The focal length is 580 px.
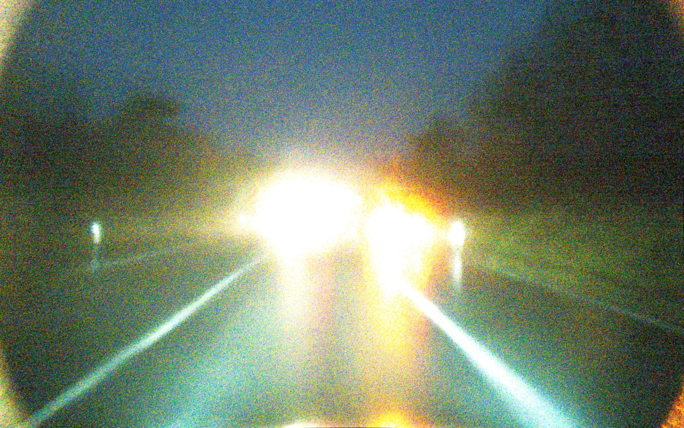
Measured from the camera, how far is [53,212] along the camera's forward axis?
31053 mm

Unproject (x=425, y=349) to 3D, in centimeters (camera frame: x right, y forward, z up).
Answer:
(90, 664, -152)

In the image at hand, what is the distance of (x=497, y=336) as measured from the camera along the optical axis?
7345mm

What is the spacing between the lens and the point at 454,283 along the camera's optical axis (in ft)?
88.4

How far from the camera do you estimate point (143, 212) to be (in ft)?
148

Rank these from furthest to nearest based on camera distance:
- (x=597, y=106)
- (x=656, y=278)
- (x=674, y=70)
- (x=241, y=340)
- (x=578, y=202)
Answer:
(x=578, y=202), (x=597, y=106), (x=674, y=70), (x=656, y=278), (x=241, y=340)

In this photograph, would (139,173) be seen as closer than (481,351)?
No

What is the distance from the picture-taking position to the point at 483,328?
7283 mm

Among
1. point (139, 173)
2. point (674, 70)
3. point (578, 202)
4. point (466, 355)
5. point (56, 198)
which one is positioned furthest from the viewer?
point (139, 173)

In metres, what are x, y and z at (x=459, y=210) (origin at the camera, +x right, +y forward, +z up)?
(5.23, 27.01, -0.01)

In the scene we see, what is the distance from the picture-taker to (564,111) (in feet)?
85.2

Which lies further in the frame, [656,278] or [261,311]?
[656,278]

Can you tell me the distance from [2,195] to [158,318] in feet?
76.6

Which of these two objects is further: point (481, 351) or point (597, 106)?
point (597, 106)

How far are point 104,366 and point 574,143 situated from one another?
2263cm

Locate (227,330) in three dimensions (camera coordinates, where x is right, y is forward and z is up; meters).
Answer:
(-1.54, 7.36, -1.46)

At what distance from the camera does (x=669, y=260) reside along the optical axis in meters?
15.4

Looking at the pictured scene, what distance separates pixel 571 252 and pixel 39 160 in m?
32.7

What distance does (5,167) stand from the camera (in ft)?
99.5

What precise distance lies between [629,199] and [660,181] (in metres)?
1.83

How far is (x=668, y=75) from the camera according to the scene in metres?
19.0

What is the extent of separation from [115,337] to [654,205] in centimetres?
1792

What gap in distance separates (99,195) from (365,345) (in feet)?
120
